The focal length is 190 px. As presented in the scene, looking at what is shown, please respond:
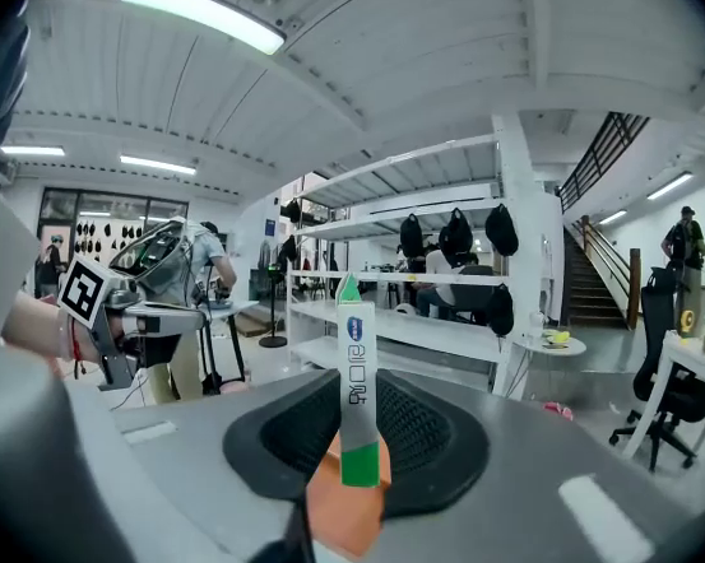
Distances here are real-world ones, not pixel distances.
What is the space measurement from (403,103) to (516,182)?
4.964ft

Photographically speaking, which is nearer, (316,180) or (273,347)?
(273,347)

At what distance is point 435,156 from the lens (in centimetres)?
111.8

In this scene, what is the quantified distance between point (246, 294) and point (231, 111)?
399.3 centimetres

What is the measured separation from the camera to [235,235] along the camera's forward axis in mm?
4339

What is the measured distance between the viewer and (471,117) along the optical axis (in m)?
1.337

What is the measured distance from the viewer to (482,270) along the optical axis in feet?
4.753

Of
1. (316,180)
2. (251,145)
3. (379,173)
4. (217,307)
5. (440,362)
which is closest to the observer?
(217,307)

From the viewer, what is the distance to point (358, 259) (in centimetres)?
806.3

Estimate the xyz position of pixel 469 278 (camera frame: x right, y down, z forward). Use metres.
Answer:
(0.645, -0.013, 0.961)

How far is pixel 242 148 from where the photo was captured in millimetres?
2369

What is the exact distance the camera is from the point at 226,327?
2821 mm

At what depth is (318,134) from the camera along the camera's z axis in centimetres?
219.3

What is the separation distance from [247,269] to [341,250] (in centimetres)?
386.0

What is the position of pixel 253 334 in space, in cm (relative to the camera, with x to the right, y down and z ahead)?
(-150.2, 80.9, 270.5)

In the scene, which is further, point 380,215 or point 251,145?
point 251,145

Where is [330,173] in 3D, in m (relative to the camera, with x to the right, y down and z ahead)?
(-0.804, -3.901, 6.374)

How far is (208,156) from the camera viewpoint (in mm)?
2215

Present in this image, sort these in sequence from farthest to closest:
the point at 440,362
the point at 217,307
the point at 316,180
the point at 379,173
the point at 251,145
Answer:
1. the point at 316,180
2. the point at 251,145
3. the point at 440,362
4. the point at 379,173
5. the point at 217,307

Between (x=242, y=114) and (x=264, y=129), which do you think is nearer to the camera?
(x=242, y=114)

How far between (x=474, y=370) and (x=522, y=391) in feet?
1.579

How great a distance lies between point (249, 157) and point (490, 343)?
390.0 cm

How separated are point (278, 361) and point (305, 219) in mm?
5182
